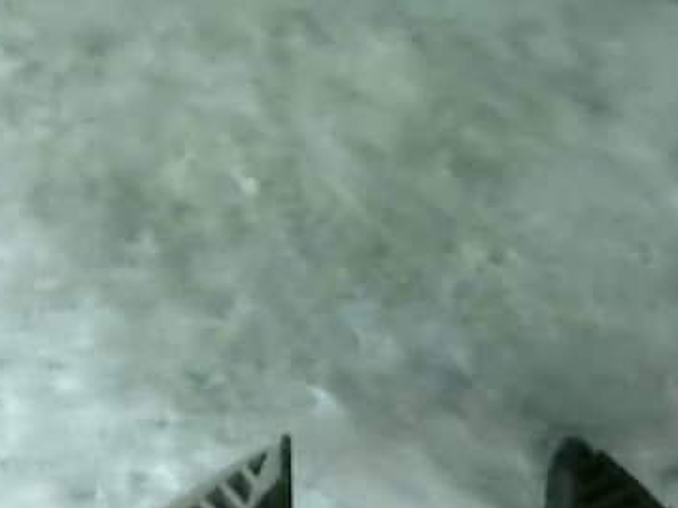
Query: Give me the depth of the spot at pixel (72, 418). In mm, please. No need to be exact.
Result: 111 mm.
Query: At what distance from the camera does the spot at pixel (633, 189) appear? In mm, please. No need to be exact.
Result: 97 mm.
Query: The spot at pixel (391, 297) is how far from the camera? In mm, please. No need to be exact.
Result: 103 mm.
